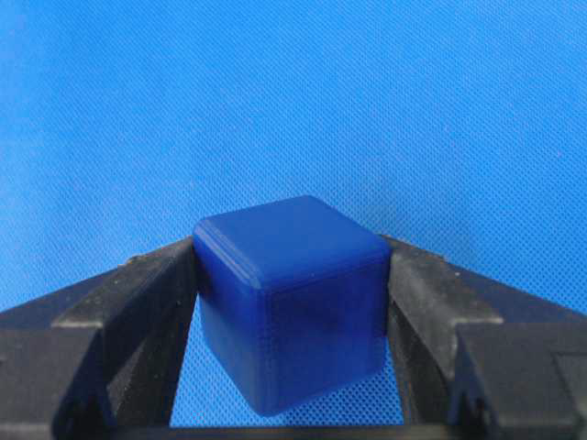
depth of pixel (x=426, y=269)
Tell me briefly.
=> Roughly 12.6 centimetres from the viewpoint.
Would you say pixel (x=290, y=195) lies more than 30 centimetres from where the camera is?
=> No
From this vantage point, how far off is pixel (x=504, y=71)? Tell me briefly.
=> About 21.1 centimetres.
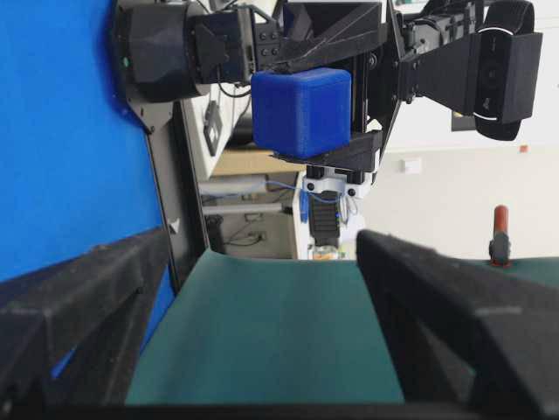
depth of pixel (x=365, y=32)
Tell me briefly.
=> Roughly 32.0 centimetres from the viewpoint.
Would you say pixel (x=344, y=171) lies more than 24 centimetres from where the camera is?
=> Yes
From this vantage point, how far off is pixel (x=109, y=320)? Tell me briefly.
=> About 13.0 centimetres.
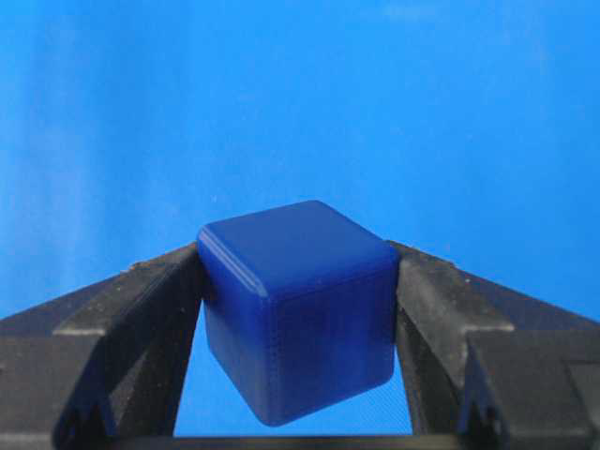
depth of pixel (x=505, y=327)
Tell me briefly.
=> Roughly 9.5 centimetres from the viewpoint.
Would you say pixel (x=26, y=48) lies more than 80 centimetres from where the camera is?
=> No
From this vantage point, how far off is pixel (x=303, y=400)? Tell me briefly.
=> About 13.4 centimetres.
